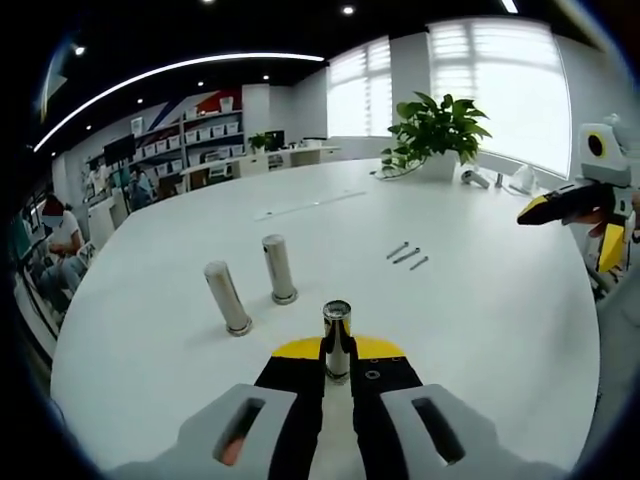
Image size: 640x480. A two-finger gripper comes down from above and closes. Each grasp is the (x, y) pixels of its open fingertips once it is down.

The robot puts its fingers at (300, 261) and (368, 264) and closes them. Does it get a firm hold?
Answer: No

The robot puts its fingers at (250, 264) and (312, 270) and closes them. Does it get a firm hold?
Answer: Yes

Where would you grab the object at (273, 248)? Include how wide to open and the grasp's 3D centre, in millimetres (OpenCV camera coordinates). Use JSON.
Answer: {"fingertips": [[264, 278], [293, 260]], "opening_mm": 35, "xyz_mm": [-49, 23, 187]}

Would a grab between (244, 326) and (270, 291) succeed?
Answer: No

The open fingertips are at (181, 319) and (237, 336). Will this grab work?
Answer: No

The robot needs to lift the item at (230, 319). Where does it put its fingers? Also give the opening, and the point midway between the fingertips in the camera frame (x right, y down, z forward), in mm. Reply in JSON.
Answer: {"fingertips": [[204, 308], [249, 289]], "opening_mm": 42, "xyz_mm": [-85, 44, 150]}

